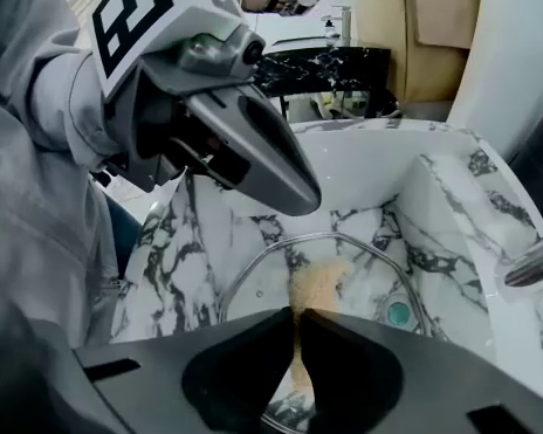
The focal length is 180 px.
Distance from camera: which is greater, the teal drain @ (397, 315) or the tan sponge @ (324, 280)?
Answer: teal drain
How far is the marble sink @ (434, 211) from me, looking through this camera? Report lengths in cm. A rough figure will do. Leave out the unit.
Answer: 17
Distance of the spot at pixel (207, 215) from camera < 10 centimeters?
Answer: no
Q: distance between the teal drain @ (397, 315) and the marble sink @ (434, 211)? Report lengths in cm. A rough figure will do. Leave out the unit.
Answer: 16
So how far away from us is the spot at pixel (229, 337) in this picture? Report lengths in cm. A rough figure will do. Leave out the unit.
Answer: 6
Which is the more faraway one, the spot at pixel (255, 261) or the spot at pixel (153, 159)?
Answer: spot at pixel (255, 261)
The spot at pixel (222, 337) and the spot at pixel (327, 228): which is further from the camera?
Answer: spot at pixel (327, 228)
